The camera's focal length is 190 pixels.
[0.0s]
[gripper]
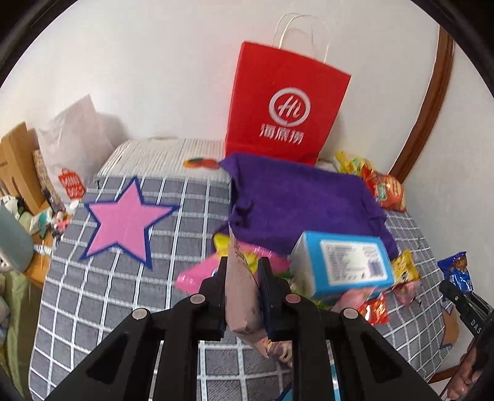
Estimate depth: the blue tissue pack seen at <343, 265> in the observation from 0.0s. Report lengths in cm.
Close to 21.0cm.
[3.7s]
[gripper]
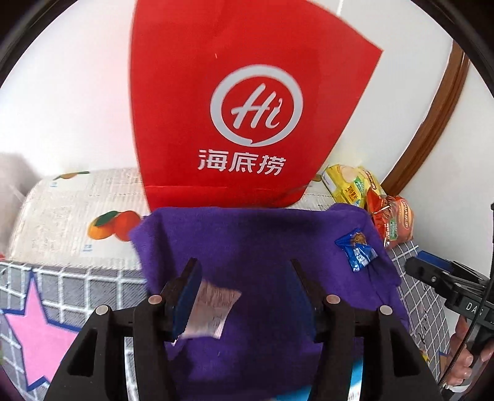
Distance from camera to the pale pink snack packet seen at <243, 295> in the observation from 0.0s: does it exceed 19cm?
no
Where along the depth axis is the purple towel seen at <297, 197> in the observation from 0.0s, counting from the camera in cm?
37.2cm.
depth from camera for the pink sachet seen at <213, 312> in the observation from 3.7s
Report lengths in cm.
About 17.3cm.
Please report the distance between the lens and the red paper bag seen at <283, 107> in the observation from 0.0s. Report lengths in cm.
The camera is 32.7cm from the red paper bag seen at <283, 107> in the observation from 0.0s.
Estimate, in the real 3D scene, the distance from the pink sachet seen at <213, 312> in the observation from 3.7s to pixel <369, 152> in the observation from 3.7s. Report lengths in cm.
Roughly 50.0cm in a straight line.
